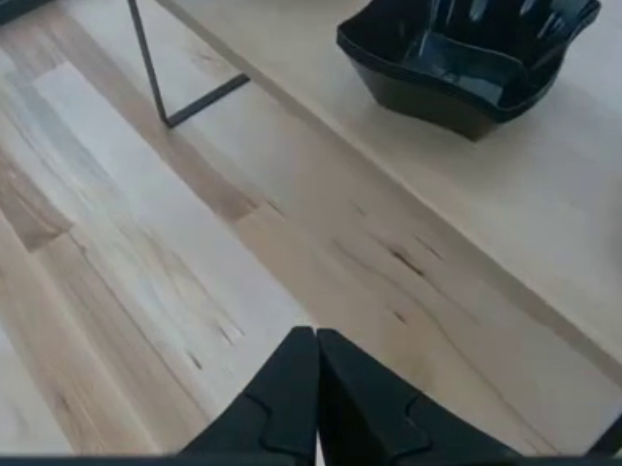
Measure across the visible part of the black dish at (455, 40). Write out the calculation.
Real size ≈ 9.0 cm
Edges: (368, 6), (557, 74)
Apparent size = √((557 - 368)² + (74 - 6)²) = 201 px
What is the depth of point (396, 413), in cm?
6.9
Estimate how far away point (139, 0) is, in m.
0.562
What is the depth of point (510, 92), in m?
0.245
